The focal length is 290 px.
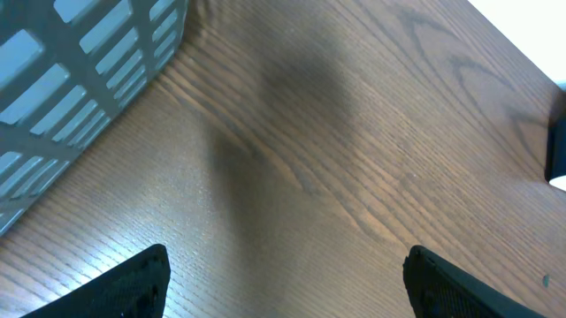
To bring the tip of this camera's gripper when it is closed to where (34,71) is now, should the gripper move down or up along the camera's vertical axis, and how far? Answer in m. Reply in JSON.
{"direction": "up", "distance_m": 0.062}

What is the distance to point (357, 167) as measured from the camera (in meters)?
0.302

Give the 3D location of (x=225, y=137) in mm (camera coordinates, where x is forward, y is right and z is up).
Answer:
(264, -55, 20)

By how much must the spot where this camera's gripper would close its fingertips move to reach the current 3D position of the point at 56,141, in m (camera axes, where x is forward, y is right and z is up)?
(0.044, -0.111, 0.042)

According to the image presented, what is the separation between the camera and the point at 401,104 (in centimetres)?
33.2

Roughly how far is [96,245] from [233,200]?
0.110 m

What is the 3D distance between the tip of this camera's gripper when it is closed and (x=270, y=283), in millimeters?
180

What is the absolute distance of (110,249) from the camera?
224 millimetres

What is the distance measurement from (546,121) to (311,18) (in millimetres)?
371

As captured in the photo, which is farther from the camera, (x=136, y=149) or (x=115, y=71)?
(x=136, y=149)

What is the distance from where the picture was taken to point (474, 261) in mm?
330

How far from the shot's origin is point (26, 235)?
0.686 ft

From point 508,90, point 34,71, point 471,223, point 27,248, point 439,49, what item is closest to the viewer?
point 34,71

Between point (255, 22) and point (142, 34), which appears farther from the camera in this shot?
point (255, 22)

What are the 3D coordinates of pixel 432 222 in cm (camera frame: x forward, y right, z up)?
(32.0, 16.4, -7.1)

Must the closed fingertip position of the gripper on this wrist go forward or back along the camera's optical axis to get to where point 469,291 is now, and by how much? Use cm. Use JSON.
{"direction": "back", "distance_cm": 3.2}

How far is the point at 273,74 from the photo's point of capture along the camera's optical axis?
288 millimetres

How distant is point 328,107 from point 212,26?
5.50 inches

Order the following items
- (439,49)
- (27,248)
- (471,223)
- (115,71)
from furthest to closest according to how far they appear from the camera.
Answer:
(439,49) → (471,223) → (27,248) → (115,71)

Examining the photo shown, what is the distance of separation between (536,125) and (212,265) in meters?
0.462

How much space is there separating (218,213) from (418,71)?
286 mm

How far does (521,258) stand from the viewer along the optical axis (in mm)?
353

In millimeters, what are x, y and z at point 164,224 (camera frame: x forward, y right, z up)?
(238, -101, -55)

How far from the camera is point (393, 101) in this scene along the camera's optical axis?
329mm

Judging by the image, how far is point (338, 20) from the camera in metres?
0.322

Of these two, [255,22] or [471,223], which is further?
[471,223]

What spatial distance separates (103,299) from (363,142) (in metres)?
0.279
